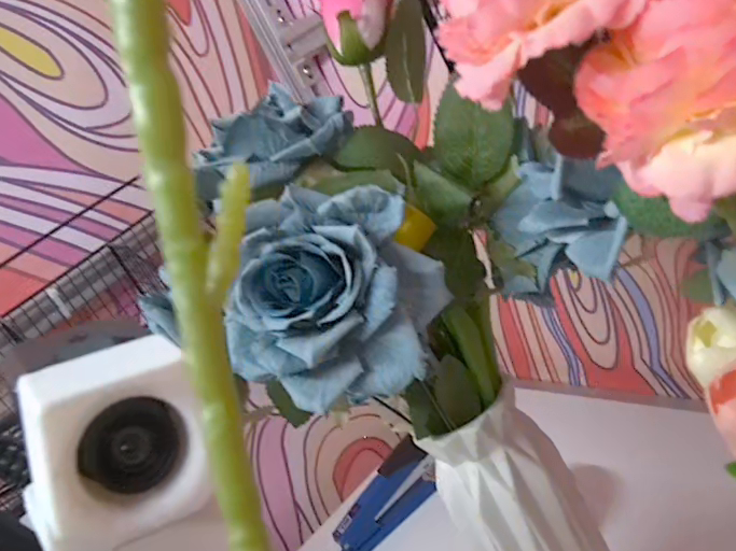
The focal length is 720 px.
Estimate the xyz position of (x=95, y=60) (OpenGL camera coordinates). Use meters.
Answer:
(-0.277, 0.200, -0.809)

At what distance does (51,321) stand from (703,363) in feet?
2.173

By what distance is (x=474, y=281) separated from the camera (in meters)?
0.361

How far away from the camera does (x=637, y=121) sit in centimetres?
19.1

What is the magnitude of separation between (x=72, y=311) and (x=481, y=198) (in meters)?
0.541

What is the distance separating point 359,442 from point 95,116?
1.557 feet

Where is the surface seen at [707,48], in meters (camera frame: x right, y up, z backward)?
(0.083, 0.051, -0.177)

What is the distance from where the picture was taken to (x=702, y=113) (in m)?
0.184

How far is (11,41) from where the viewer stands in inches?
30.30

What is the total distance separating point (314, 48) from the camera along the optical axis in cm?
86.6

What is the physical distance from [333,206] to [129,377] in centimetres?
17.1

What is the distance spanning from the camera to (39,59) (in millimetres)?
781

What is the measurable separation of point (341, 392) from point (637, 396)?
56.3cm

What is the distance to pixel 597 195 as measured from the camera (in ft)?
0.897

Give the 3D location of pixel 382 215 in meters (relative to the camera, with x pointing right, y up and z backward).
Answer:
(0.007, 0.021, -0.307)

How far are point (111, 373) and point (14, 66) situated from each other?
28.13 inches

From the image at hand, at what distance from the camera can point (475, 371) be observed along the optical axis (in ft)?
1.298

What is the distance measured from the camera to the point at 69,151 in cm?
79.0
